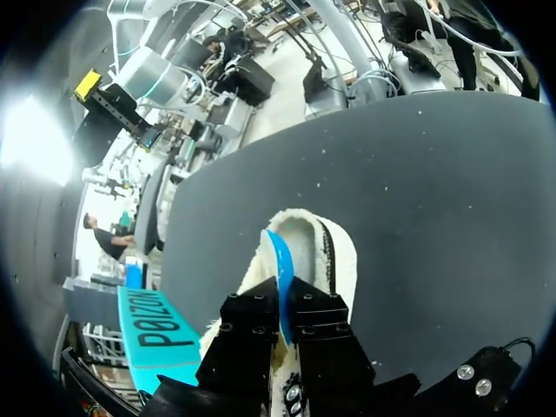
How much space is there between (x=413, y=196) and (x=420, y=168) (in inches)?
1.10

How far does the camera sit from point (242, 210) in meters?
0.272

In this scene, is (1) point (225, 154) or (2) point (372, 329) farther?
(1) point (225, 154)

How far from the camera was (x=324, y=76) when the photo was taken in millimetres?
866

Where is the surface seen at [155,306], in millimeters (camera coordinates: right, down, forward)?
(-313, 227, 328)

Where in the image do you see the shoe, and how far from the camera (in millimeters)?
(340,261), 118 millimeters

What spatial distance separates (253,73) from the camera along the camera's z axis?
62.32 inches

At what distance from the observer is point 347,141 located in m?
0.187

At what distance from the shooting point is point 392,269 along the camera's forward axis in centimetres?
12.7

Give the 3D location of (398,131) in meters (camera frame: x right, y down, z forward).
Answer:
(0.119, -0.085, 0.149)

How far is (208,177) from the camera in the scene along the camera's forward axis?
1.306 feet

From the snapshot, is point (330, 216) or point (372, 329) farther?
point (330, 216)

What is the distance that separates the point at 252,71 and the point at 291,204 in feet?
6.900

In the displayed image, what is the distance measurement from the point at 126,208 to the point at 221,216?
3443 millimetres

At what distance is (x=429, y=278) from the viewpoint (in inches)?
4.08

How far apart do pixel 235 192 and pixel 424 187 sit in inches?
10.53

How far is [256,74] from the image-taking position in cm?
162.3

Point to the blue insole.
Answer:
(279, 261)
